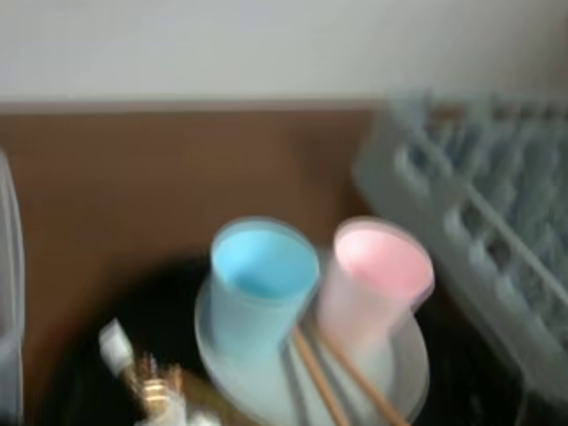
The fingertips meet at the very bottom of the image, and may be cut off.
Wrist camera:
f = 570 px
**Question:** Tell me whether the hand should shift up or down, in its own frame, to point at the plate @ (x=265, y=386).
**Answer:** down

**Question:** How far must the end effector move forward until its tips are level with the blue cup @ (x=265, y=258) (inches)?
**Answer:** 12.3

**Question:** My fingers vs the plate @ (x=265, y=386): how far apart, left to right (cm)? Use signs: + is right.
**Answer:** 1.9

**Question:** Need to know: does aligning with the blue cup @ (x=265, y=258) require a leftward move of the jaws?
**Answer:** No

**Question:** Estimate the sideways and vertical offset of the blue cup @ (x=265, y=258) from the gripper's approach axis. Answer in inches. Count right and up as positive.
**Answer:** (0.7, -5.8)

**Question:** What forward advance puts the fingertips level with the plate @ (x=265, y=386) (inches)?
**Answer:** 10.2

